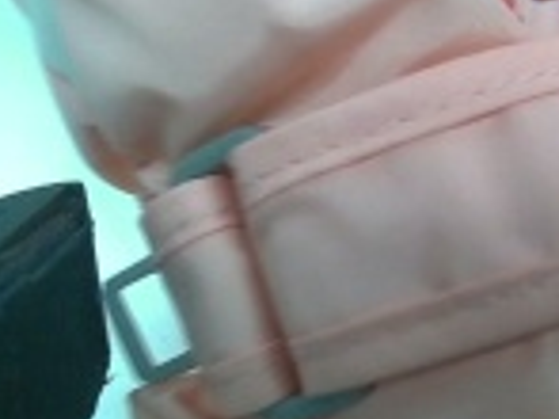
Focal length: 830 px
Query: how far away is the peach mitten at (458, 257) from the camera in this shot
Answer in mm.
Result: About 66 millimetres from the camera.
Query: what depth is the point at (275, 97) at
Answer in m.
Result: About 0.073 metres from the camera.
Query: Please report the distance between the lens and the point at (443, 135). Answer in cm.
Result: 6.7 centimetres or so.
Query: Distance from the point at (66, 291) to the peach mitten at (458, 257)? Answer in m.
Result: 0.042 metres or so.
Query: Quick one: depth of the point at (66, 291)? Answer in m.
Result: The point at (66, 291) sits about 0.088 metres away.
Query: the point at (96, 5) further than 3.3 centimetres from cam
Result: yes
